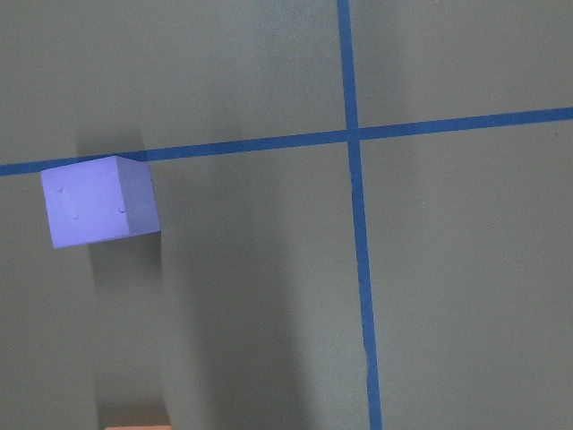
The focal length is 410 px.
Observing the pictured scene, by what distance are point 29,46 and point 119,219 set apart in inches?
8.11

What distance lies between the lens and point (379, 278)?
35.5 cm

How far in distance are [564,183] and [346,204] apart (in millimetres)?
180

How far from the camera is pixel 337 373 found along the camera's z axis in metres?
0.359

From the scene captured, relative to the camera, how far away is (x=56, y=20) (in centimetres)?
37.6

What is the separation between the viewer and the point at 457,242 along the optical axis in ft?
1.148

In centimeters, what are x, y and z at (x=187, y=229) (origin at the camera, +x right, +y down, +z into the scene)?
(-8.8, 1.4, 36.8)

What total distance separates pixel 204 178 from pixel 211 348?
15.1 centimetres

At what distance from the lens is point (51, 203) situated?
0.315 m

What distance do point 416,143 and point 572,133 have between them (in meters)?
0.127

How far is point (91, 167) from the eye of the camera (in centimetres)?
31.1

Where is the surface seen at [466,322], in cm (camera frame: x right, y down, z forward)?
(15.2, 9.3, 35.0)

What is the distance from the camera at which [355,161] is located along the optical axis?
1.168ft

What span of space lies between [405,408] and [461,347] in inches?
2.83

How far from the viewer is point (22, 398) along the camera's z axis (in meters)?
0.382

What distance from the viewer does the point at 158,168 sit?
0.370m

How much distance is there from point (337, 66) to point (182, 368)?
299 mm

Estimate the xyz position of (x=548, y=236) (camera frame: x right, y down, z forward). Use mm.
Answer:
(218, 19, 344)
